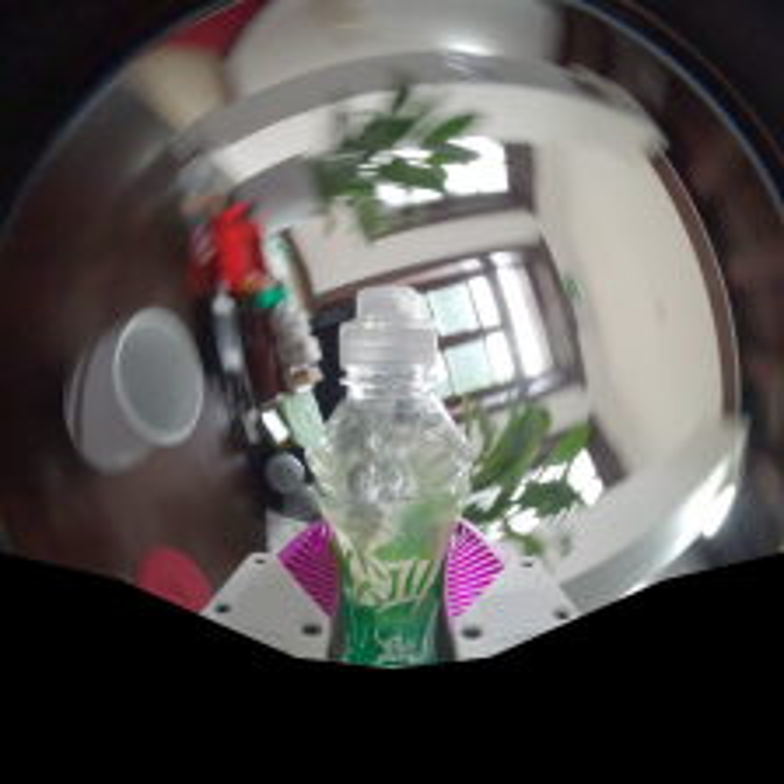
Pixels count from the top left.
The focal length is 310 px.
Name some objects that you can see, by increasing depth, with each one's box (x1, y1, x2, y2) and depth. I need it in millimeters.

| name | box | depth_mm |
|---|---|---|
| red bottle | [214, 203, 252, 290] | 374 |
| green potted plant | [308, 77, 476, 238] | 439 |
| green potted plant | [462, 396, 588, 556] | 564 |
| window | [378, 136, 532, 234] | 2726 |
| window | [396, 245, 584, 416] | 3355 |

